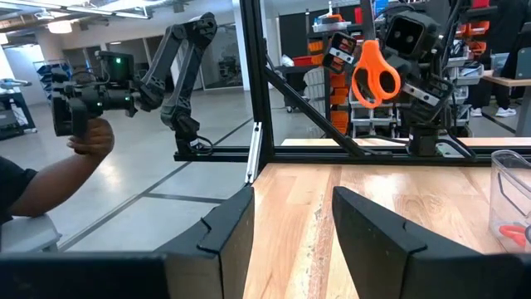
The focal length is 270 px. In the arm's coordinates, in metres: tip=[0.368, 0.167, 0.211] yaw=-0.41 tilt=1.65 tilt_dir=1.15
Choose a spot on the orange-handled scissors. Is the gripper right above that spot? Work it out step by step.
Orange-handled scissors: pixel (377, 75)
Going straight down, the gripper lands: below the picture
Offset right in the picture ≈ 0.119 m
Offset up in the picture ≈ 0.220 m
Picture right, in the arm's axes = (cos(yaw), sin(yaw)) = (cos(-0.41), sin(-0.41)) = (0.917, -0.399)
Picture up, in the arm's axes = (-sin(yaw), cos(yaw)) = (0.399, 0.917)
Move = offset right × picture right + offset up × picture up = 0.119 × (0.917, -0.399) + 0.220 × (0.399, 0.917) = (0.197, 0.154) m
New position = tip + move = (0.368, 0.167) + (0.197, 0.154) = (0.565, 0.321) m
Length of the move = √(0.197² + 0.154²) = 0.250 m
Lined up (within 0.02 m)? 0.250 ≥ 0.02, so no
